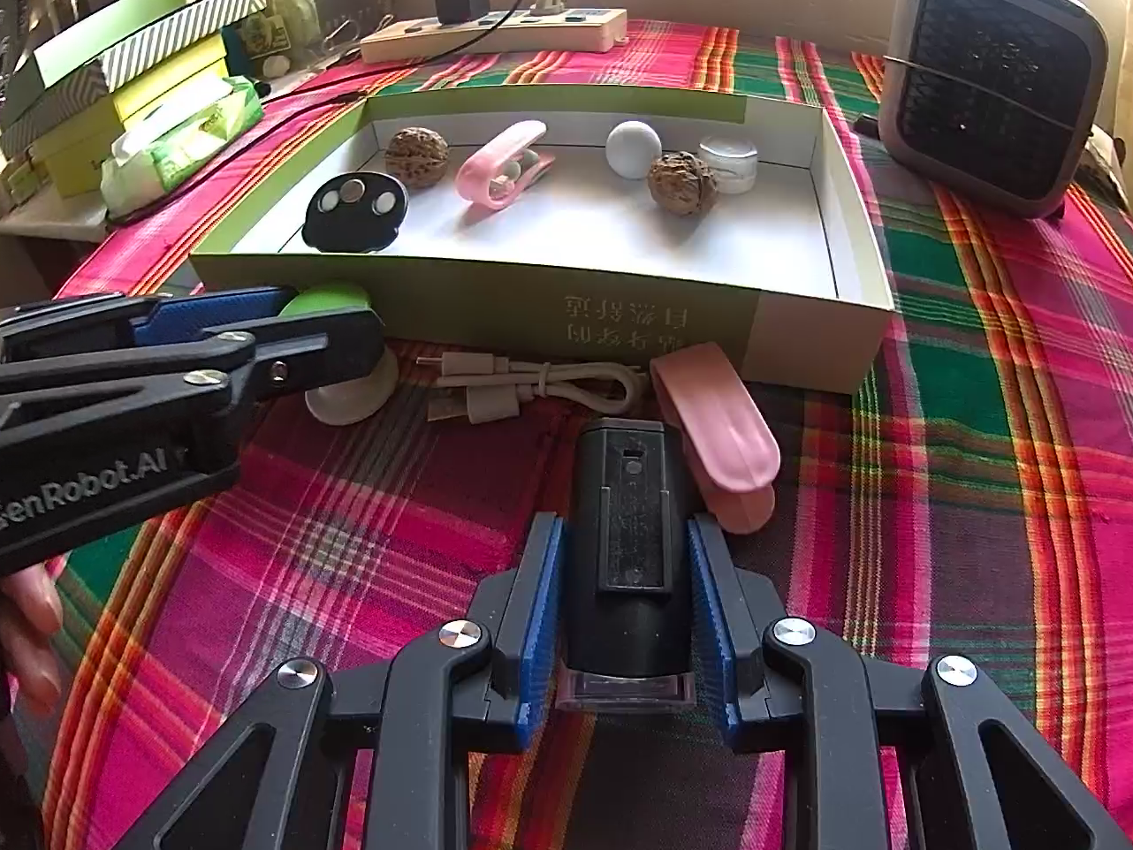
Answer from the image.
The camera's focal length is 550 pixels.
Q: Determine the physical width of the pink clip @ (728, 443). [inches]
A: 0.8in
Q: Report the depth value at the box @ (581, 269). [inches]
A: 5.4in
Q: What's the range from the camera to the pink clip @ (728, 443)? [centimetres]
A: 12.0cm
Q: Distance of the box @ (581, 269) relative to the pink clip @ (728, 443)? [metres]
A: 0.057m
